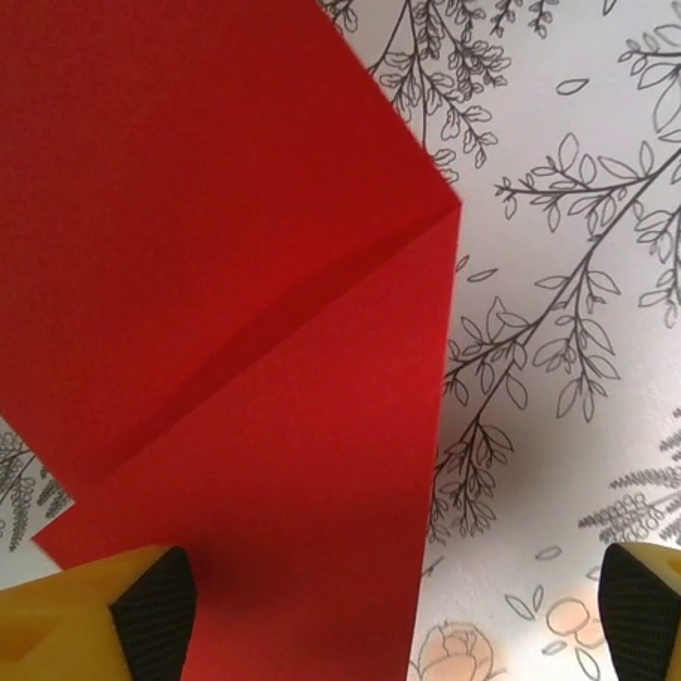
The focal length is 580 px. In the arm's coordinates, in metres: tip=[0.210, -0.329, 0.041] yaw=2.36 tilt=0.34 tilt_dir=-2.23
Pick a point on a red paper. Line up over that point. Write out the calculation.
Red paper: at (179, 242)
Where the gripper would land: (398, 543)
Error right in the picture ≈ -0.038 m
Error up in the picture ≈ 0.054 m
Picture right, in the arm's axes = (cos(yaw), sin(yaw)) = (cos(2.36), sin(2.36)) = (-0.710, 0.704)
Picture up, in the arm's axes = (-sin(yaw), cos(yaw)) = (-0.704, -0.710)
Move = error right × picture right + error up × picture up = -0.038 × (-0.710, 0.704) + 0.054 × (-0.704, -0.710) = (-0.011, -0.065) m
New position = tip + move = (0.210, -0.329) + (-0.011, -0.065) = (0.199, -0.394) m
Distance to move = √((-0.011)² + (-0.065)²) = 0.066 m
Lined up to begin with (within 0.02 m)? 0.066 ≥ 0.02, so no
